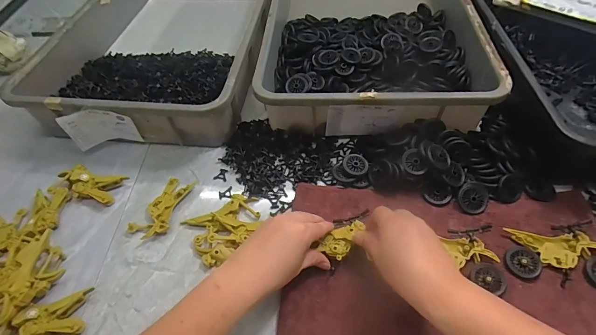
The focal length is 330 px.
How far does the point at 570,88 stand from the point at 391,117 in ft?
1.146

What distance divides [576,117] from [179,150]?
2.127ft

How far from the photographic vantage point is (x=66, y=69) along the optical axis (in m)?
0.614

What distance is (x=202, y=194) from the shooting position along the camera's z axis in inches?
19.18

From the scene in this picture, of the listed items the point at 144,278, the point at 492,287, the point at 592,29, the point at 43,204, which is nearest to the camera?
the point at 492,287

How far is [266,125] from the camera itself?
564mm

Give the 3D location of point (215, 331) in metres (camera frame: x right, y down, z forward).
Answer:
(-0.075, 0.150, 0.306)

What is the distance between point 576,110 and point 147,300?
2.301ft

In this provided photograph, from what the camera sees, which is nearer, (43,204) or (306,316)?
(306,316)

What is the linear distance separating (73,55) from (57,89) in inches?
3.22

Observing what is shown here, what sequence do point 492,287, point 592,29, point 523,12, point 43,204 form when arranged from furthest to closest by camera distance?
point 523,12, point 592,29, point 43,204, point 492,287

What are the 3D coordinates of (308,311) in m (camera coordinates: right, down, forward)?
(0.012, 0.164, 0.380)

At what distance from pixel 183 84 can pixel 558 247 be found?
2.012ft

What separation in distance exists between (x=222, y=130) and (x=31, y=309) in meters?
0.322

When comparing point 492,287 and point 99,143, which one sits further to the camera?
point 99,143

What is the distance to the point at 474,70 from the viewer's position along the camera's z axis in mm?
553

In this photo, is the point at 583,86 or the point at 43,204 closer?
the point at 43,204

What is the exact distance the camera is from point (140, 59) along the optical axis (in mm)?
667

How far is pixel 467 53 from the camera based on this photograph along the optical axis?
57.2cm

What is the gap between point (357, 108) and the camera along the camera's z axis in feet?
1.567

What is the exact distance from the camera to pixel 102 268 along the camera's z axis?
435mm

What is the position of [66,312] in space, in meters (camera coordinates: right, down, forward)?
(-0.269, 0.169, 0.389)

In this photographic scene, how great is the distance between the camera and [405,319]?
1.175 ft
